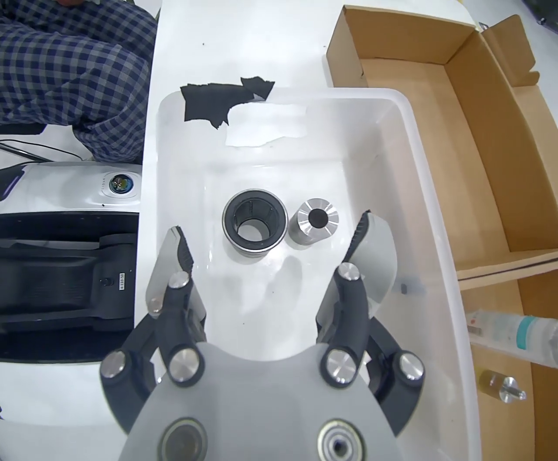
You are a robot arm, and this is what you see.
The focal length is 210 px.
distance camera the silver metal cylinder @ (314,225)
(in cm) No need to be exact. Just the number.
18
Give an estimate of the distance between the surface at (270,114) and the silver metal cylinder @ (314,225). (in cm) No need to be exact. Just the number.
10
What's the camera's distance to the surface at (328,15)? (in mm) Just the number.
314
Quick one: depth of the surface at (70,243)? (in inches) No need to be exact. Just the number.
21
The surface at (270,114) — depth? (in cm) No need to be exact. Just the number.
17
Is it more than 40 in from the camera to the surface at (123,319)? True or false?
False.
